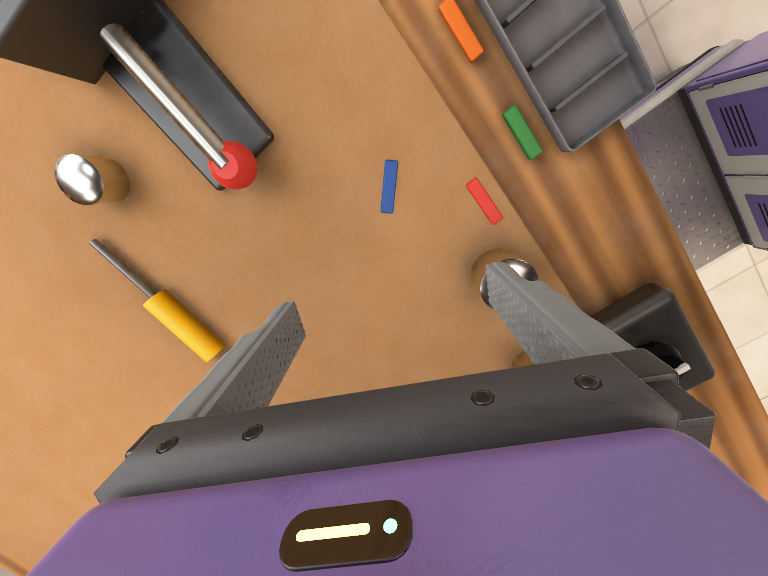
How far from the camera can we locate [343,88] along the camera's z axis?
282mm

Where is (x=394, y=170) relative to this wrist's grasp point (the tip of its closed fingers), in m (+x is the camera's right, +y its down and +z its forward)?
(0.006, -0.120, 0.117)

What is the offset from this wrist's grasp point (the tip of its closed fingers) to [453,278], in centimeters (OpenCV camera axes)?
(7.0, -1.8, 15.5)

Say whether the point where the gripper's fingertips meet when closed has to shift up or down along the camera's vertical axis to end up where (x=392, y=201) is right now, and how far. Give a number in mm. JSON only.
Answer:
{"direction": "up", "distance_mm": 93}

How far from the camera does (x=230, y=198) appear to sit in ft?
1.046

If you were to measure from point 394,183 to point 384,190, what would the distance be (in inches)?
0.46

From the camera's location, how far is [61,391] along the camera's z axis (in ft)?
1.351

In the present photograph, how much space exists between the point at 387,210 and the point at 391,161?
0.045 m

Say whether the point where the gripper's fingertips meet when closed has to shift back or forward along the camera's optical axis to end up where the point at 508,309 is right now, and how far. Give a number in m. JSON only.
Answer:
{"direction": "back", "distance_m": 0.040}

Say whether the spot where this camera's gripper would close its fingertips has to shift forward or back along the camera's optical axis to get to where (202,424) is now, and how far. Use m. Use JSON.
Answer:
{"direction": "back", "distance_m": 0.109}

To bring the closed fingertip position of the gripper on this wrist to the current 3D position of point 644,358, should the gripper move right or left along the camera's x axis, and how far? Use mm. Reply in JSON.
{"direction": "right", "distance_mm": 60}

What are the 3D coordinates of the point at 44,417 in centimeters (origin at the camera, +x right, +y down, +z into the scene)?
(-45.9, 17.5, 42.8)

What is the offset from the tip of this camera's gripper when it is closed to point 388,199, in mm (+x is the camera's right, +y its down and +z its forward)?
(0, -95, 127)

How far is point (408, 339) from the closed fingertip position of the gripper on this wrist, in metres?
0.191

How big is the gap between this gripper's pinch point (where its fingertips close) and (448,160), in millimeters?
181

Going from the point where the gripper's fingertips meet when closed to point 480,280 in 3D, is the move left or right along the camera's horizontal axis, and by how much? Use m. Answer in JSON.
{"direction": "right", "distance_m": 0.087}

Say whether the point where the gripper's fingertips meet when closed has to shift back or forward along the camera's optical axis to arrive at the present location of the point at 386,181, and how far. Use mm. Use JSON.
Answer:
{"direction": "forward", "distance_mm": 121}

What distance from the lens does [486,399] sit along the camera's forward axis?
6.4 centimetres

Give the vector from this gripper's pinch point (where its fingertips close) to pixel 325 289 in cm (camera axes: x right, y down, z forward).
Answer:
(-6.9, -0.6, 16.4)
